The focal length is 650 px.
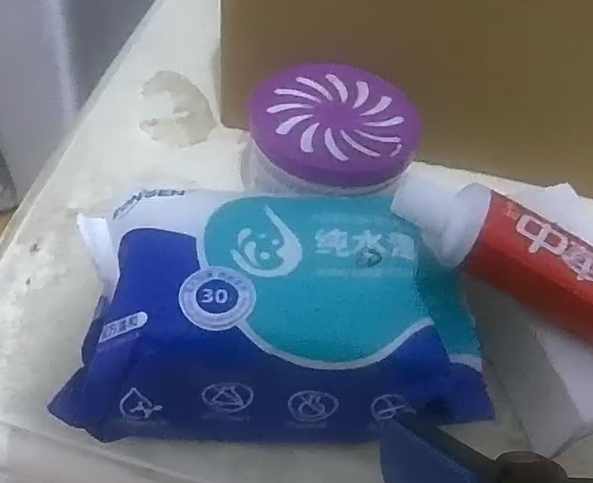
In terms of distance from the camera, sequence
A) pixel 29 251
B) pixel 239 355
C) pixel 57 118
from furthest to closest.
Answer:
pixel 57 118, pixel 29 251, pixel 239 355

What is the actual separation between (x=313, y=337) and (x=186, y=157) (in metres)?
0.154

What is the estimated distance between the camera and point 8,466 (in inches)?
8.23

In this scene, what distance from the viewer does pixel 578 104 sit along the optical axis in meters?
0.272

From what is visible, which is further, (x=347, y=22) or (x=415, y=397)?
(x=347, y=22)

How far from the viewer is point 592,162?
0.295 meters

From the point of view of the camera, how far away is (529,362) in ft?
0.713

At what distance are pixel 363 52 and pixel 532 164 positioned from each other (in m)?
0.102

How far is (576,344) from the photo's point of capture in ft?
0.691

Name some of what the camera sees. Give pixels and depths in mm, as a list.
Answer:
- open cardboard box (518, 100): 277 mm
- purple-lidded round container (331, 126): 252 mm
- flat white box (579, 379): 202 mm
- red toothpaste tube (579, 274): 197 mm
- white table (31, 318): 240 mm

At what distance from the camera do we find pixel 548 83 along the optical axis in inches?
10.51

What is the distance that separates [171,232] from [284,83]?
100mm

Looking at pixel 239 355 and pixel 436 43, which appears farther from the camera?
pixel 436 43

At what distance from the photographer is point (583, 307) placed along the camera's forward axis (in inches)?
7.85

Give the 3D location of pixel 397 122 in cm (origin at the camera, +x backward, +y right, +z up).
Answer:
(-25.7, 4.2, 4.8)

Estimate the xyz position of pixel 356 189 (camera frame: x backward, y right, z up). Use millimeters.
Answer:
(-241, 23, 19)

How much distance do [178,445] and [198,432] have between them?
0.58 inches

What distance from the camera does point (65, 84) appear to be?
69.9 cm
